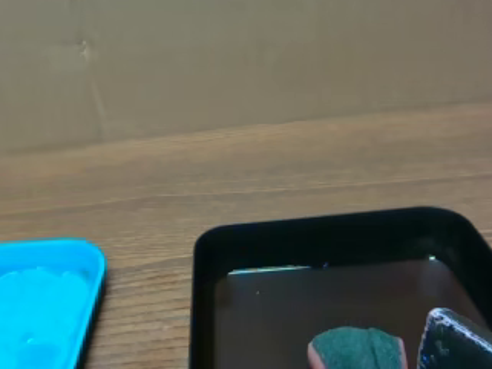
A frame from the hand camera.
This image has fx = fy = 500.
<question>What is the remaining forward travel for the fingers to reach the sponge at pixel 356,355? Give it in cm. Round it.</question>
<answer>12</answer>
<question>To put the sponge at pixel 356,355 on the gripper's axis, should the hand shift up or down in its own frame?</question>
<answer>down</answer>
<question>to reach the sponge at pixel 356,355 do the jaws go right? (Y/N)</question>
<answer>Y</answer>
